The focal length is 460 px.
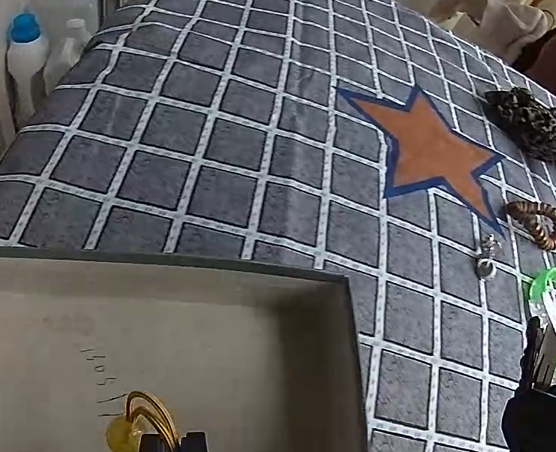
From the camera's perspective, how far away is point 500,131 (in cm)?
41.5

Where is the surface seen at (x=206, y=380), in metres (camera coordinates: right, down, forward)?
(-0.031, 0.068, 0.195)

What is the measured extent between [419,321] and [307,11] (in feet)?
1.05

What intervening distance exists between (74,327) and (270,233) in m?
0.12

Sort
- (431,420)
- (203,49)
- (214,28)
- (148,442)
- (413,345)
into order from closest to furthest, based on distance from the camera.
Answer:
(148,442), (431,420), (413,345), (203,49), (214,28)

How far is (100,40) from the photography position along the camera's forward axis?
309 millimetres

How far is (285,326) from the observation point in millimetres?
223

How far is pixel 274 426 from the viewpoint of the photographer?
0.632 ft

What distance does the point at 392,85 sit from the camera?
39.1 cm

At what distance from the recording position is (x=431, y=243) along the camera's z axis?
294 millimetres

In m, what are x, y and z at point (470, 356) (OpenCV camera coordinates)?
(0.120, 0.071, 0.256)

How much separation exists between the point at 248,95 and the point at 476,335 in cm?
21.5

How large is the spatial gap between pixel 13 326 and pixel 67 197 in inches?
3.20

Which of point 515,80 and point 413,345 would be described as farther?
point 515,80

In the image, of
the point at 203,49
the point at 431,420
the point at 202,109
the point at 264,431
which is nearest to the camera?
the point at 264,431

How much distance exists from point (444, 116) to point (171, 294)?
0.991 ft

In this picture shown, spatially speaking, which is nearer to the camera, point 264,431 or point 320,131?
point 264,431

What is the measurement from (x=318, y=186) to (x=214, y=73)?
11.3 cm

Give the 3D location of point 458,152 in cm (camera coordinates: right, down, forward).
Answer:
(15.2, -6.7, 36.6)

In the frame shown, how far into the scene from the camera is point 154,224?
0.791 ft

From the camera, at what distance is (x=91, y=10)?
879mm

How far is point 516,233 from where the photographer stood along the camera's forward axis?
0.34 meters

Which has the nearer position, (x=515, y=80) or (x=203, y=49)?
(x=203, y=49)
